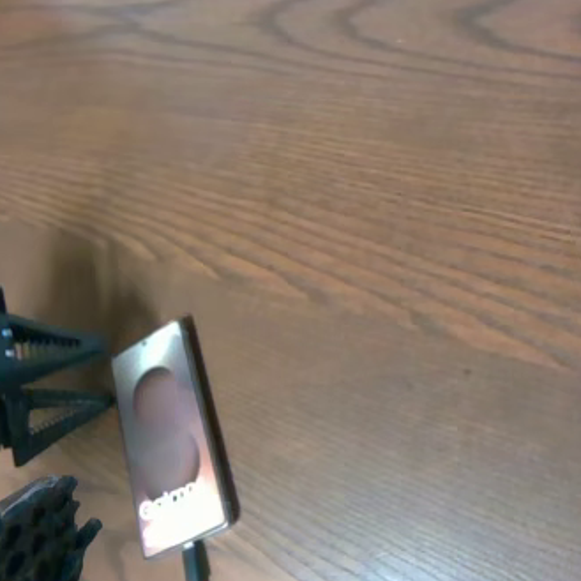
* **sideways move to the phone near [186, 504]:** Left 10.8 cm
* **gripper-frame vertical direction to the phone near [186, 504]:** Down
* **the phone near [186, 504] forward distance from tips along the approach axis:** 23.1 cm
